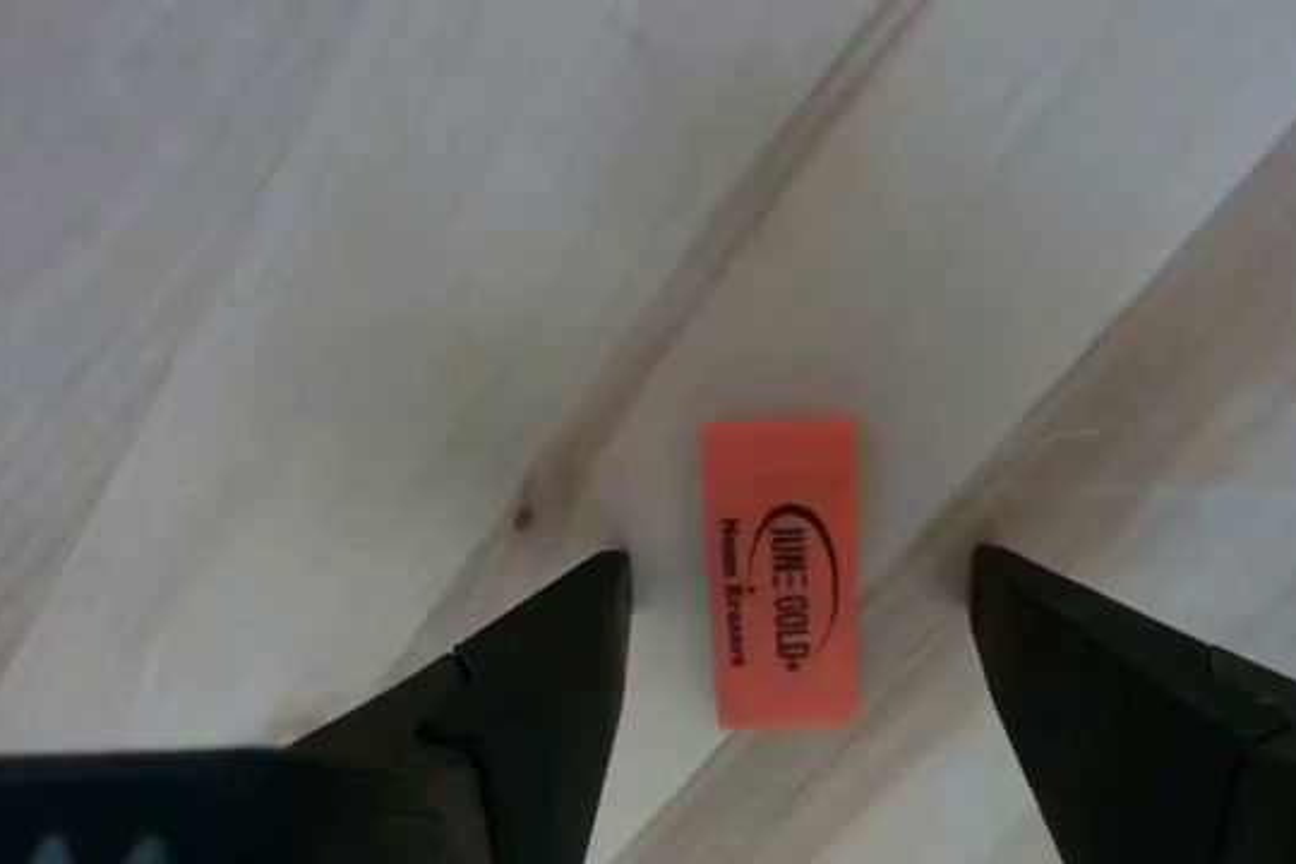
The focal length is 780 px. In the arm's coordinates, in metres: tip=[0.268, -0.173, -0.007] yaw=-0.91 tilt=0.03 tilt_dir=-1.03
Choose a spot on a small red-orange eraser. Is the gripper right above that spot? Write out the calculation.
Small red-orange eraser: at (781, 471)
Going straight down, the gripper lands at: (793, 575)
Error right in the picture ≈ -0.003 m
Error up in the picture ≈ 0.017 m
Picture right, in the arm's axes = (cos(yaw), sin(yaw)) = (cos(-0.91), sin(-0.91)) = (0.614, -0.790)
Picture up, in the arm's axes = (-sin(yaw), cos(yaw)) = (0.790, 0.614)
Move = error right × picture right + error up × picture up = -0.003 × (0.614, -0.790) + 0.017 × (0.790, 0.614) = (0.012, 0.013) m
New position = tip + move = (0.268, -0.173) + (0.012, 0.013) = (0.280, -0.160) m
Length of the move = √(0.012² + 0.013²) = 0.018 m
Lined up (within 0.02 m)? 0.018 < 0.02, so yes
